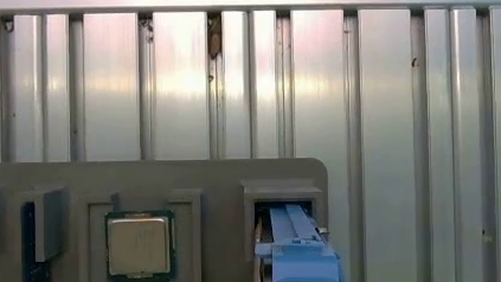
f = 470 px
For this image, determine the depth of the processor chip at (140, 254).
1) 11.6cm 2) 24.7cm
2)

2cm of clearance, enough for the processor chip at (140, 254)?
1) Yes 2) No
2)

